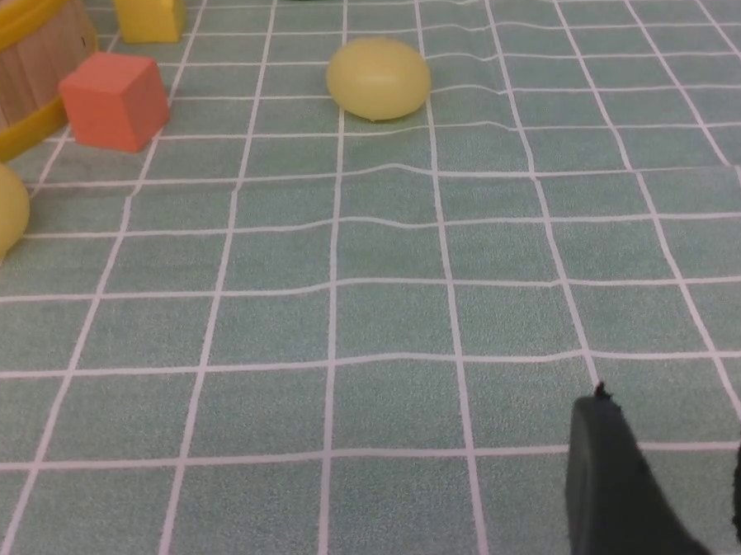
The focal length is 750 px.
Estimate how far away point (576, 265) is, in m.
0.315
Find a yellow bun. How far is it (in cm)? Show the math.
Location: (379, 83)
Endpoints: (327, 79), (430, 79)
Apparent size = 430 − 327 = 103 px
Actual size ≈ 5.7 cm
Depth = focal length × actual size ÷ apparent size = 750 × 5.7 ÷ 103 = 41.5 cm
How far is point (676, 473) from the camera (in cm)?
24.4
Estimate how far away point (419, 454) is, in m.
0.241
